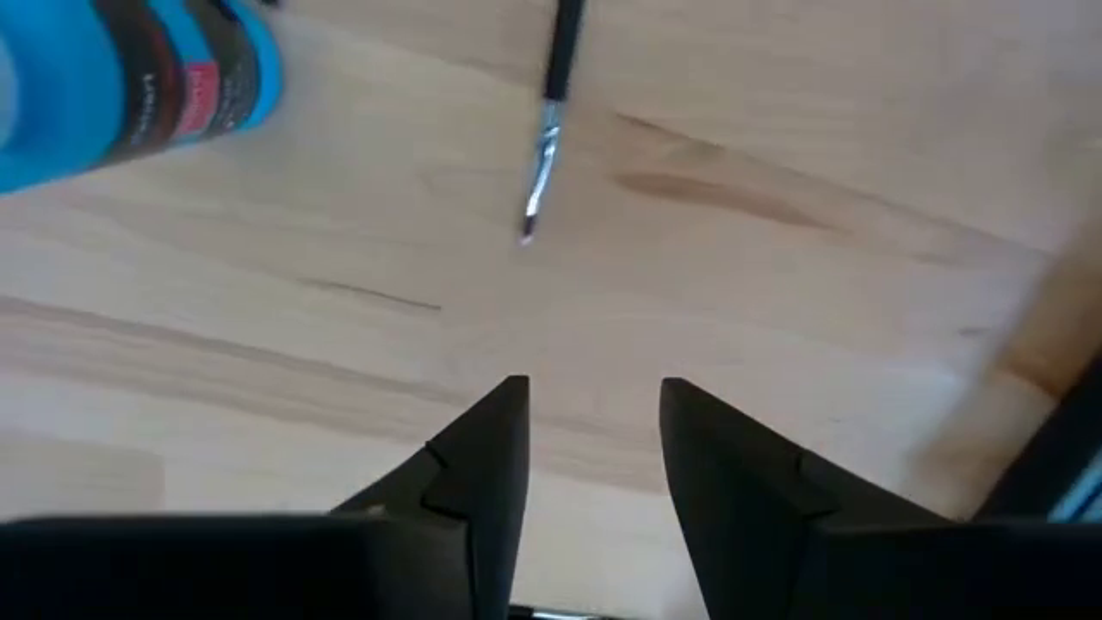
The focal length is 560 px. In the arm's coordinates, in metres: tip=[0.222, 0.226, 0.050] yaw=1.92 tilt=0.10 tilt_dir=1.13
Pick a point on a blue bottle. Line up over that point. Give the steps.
Blue bottle: pixel (135, 76)
Spot straight below the gripper: (569, 278)
Error right in the picture: about -0.072 m
Error up in the picture: about 0.058 m
Picture right, in the arm's axes = (cos(yaw), sin(yaw)) = (cos(1.92), sin(1.92)) = (-0.342, 0.940)
Picture up, in the arm's axes = (-sin(yaw), cos(yaw)) = (-0.940, -0.342)
Move = error right * picture right + error up * picture up = -0.072 * (-0.342, 0.940) + 0.058 * (-0.940, -0.342) = (-0.030, -0.088) m
Goal = tip + move = (0.222, 0.226) + (-0.030, -0.088) = (0.192, 0.138) m
Length of the move = sqrt((-0.030)^2 + (-0.088)^2) = 0.093 m
Lined up to begin with (within 0.02 m)? 0.093 >= 0.02, so no
